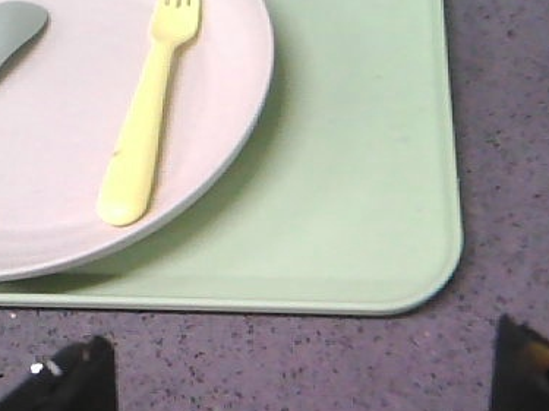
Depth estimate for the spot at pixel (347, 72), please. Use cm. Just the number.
35.5
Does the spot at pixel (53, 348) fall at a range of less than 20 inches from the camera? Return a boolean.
true
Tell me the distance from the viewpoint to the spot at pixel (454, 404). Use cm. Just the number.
26.6
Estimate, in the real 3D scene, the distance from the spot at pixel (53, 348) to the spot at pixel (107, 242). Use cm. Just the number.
5.1
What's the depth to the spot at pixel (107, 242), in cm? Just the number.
28.0
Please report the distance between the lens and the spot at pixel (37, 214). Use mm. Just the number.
325
